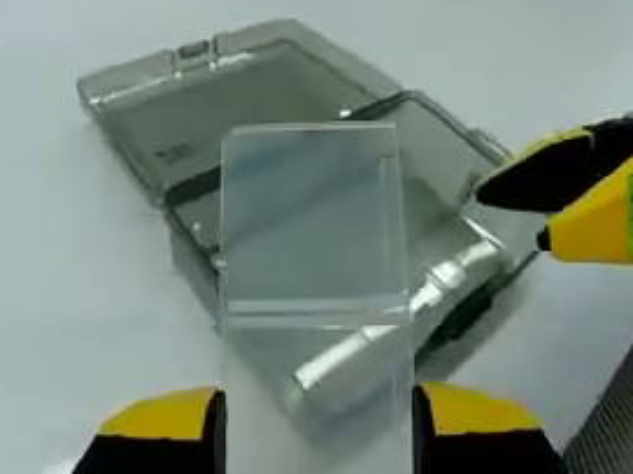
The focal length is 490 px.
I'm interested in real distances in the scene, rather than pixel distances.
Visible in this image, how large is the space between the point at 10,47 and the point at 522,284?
1.313ft

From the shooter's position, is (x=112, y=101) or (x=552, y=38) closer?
(x=112, y=101)

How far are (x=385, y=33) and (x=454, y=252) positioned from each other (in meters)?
0.233

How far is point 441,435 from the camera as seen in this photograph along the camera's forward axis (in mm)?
87

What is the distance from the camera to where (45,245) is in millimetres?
221

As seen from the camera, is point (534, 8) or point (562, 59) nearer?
point (562, 59)

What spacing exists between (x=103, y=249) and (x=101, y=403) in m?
0.079

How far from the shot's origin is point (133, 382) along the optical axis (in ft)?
0.629

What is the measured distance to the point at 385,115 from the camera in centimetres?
26.8

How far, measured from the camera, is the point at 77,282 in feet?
0.701

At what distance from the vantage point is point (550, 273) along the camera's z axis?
0.873 feet

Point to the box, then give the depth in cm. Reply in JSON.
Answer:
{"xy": [166, 112], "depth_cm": 25.7}

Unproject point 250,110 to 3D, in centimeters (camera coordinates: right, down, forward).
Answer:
(-3.7, -7.1, 26.8)

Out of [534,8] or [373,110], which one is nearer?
[373,110]

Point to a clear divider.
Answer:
(310, 221)

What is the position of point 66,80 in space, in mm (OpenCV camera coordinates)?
(-175, -105, 297)

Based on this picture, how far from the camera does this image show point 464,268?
256 mm

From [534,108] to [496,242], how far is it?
0.169 metres

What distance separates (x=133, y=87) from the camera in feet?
0.871
